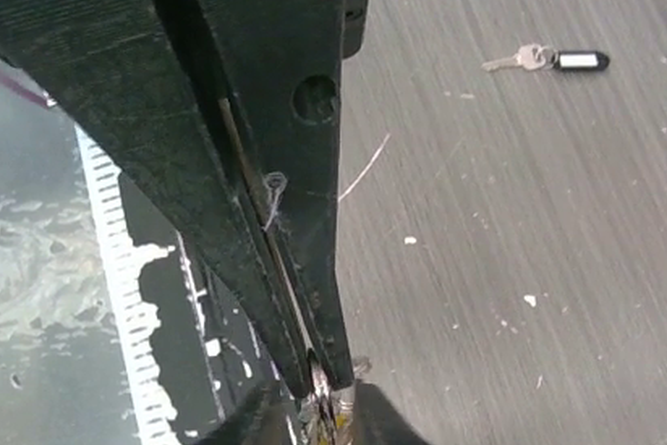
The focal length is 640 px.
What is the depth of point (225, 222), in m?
0.120
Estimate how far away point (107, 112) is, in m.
0.096
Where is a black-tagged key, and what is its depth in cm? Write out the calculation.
Pixel: (569, 59)
Opposite edges: (554, 60), (609, 60)
Size in the image = 609 - 554 = 55 px
True size: about 4.6 cm
Depth = focal length * true size / size in the image = 640 * 4.6 / 55 = 53.5 cm
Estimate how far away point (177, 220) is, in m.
0.117
